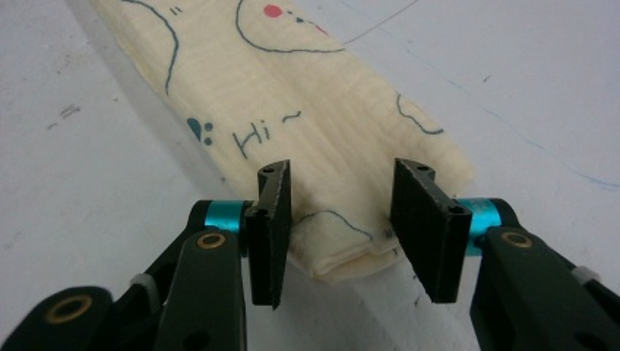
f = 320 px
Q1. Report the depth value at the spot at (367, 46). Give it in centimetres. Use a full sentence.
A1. The z-distance from the camera to the spot at (367, 46) is 15.0 centimetres.

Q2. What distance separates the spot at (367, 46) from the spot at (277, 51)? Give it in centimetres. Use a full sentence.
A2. In the real scene, the spot at (367, 46) and the spot at (277, 51) are separated by 5.0 centimetres, point to point.

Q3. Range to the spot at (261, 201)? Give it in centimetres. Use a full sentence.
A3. Measured from the camera, the spot at (261, 201) is 7.4 centimetres away.

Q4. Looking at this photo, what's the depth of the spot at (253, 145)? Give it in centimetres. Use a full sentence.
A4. Along the camera's viewing axis, the spot at (253, 145) is 10.7 centimetres out.

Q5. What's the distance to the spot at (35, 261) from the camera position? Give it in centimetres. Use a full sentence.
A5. The spot at (35, 261) sits 11.6 centimetres from the camera.

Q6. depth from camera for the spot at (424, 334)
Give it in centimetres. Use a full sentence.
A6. The picture puts the spot at (424, 334) at a depth of 9.9 centimetres.

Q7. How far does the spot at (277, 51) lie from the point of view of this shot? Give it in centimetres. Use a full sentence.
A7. The z-distance from the camera to the spot at (277, 51) is 12.3 centimetres.

